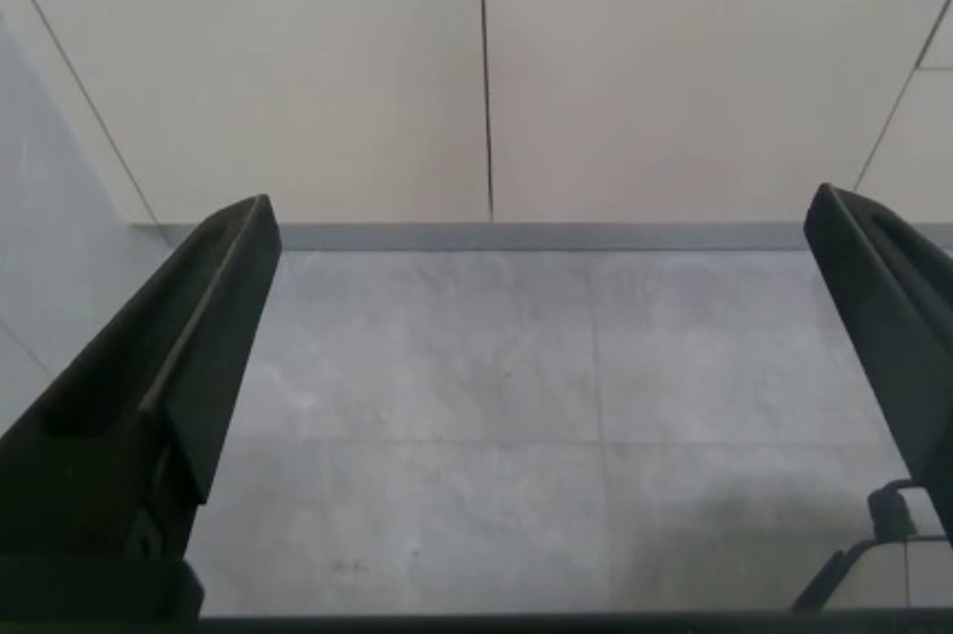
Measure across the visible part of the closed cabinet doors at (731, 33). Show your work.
Real size ≈ 42.6 cm
Endpoints: (487, 33), (929, 33)
Size in the image = 929 − 487 = 442 px
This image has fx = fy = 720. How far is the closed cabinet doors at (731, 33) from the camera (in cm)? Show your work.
Distance from the camera = focal length × real size ÷ size in the image = 720 × 42.6 ÷ 442 = 69.4 cm
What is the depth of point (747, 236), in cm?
101.6
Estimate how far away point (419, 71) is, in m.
0.742
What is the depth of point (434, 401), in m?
0.902
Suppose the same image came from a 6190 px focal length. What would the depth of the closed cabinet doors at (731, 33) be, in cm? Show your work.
Distance from the camera = focal length × real size ÷ size in the image = 6190 × 42.6 ÷ 442 = 596.6 cm
